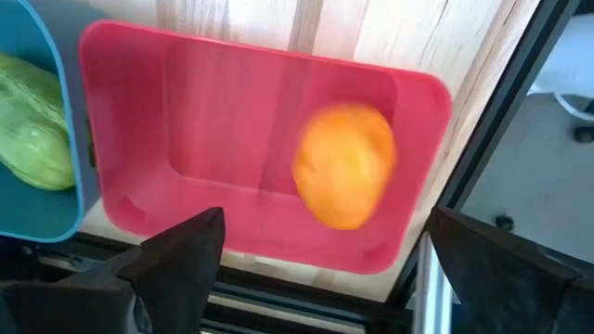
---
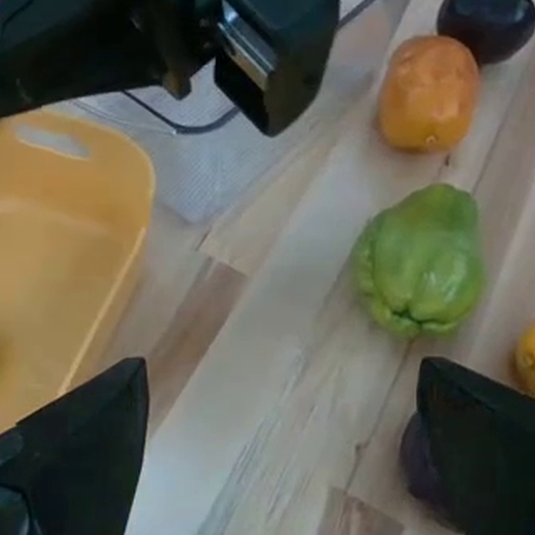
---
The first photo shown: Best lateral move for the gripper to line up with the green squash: left.
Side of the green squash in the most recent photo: right.
